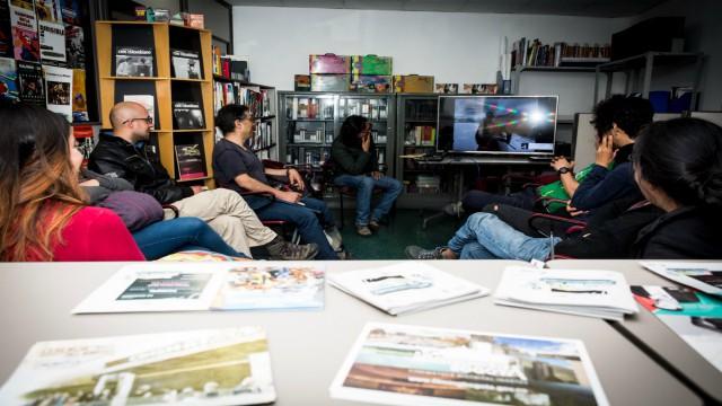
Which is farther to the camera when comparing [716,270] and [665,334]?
[716,270]

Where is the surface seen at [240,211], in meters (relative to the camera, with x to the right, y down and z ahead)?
(-0.72, 0.05, 2.81)

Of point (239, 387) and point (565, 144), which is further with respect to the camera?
point (565, 144)

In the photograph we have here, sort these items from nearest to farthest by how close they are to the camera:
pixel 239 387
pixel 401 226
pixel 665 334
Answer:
pixel 239 387, pixel 665 334, pixel 401 226

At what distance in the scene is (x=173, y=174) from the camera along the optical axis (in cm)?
339

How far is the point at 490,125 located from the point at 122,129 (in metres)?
3.88

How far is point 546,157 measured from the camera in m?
5.24

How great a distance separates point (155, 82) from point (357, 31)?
10.1 feet

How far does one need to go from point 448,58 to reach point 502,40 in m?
0.70

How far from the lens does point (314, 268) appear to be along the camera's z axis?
104 cm

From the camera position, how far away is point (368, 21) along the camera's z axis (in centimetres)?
570

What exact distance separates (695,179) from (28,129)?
6.27 ft

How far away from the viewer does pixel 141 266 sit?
3.41ft

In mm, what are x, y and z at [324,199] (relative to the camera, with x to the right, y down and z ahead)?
(-436, -47, 5566)

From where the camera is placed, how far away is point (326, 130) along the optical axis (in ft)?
18.5

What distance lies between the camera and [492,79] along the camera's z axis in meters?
5.82

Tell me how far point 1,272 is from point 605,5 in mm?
6060

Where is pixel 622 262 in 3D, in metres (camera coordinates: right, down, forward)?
(0.64, 0.15, 1.15)

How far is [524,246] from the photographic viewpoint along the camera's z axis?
2139mm

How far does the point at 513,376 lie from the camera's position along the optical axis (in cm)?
62

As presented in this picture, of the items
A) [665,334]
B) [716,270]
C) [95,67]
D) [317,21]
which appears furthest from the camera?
[317,21]

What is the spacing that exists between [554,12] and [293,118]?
3410 mm

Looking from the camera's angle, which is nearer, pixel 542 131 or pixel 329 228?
pixel 329 228
